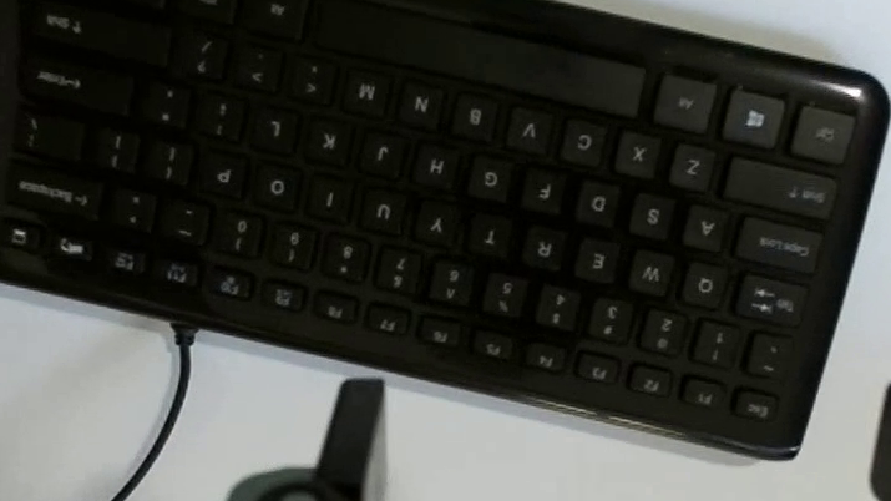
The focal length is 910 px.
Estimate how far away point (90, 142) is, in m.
0.32
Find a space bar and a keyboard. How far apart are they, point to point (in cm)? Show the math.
Space bar: pixel (365, 30), depth ≈ 30.6 cm
Keyboard: pixel (471, 186), depth ≈ 31.0 cm
Gap in the image plane ≈ 6.3 cm
Depth gap = 31.0 - 30.6 = 0.4 cm
Distance = sqrt(gap in the image plane^2 + depth gap^2) = sqrt(6.3^2 + 0.4^2) = 6.3 cm
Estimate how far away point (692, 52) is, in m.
0.31
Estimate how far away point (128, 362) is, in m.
0.34
